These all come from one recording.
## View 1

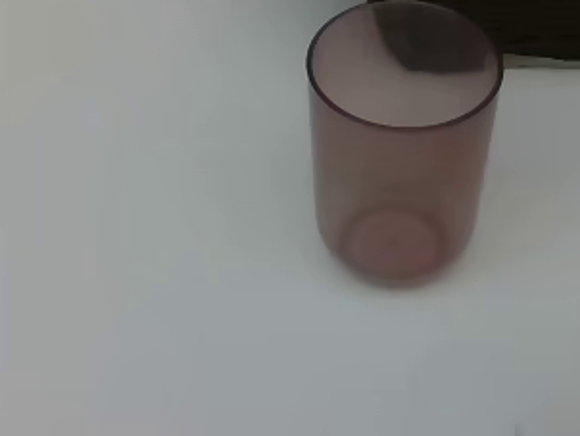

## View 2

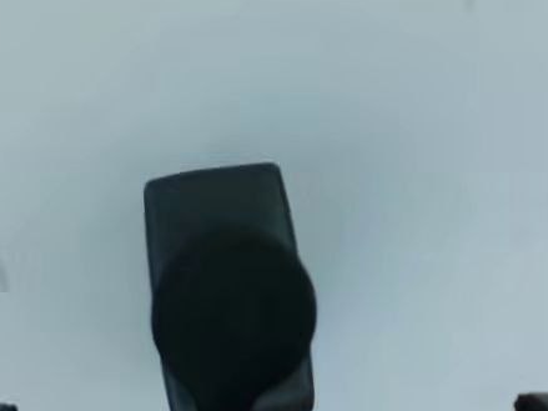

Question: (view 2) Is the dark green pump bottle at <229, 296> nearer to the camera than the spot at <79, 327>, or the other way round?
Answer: The dark green pump bottle at <229, 296>, it seems.

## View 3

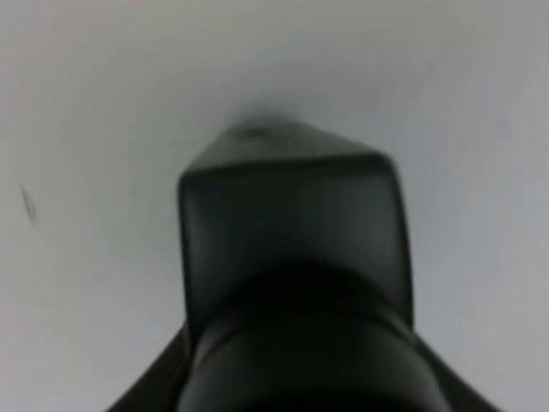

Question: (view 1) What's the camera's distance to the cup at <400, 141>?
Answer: I'd estimate 394 millimetres.

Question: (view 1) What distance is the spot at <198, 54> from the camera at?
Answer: Depth: 554 millimetres.

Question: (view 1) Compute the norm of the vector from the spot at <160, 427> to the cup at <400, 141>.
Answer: Roughly 137 millimetres in a straight line.

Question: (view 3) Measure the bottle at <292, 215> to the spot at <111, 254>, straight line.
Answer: Approximately 109 millimetres.

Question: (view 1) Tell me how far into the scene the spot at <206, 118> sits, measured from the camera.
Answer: The camera is 528 millimetres from the spot at <206, 118>.

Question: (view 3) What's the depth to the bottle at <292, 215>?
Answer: Close to 87 millimetres.

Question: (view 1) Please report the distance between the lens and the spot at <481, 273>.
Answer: Its depth is about 467 millimetres.

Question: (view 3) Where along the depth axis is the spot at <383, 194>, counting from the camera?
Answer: Close to 88 millimetres.

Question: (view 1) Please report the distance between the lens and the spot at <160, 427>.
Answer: 427 millimetres, roughly.

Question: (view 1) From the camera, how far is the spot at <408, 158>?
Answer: The camera is 399 millimetres from the spot at <408, 158>.

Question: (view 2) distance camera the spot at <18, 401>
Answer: That's 265 millimetres.

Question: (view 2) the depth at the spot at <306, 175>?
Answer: 283 millimetres or so.

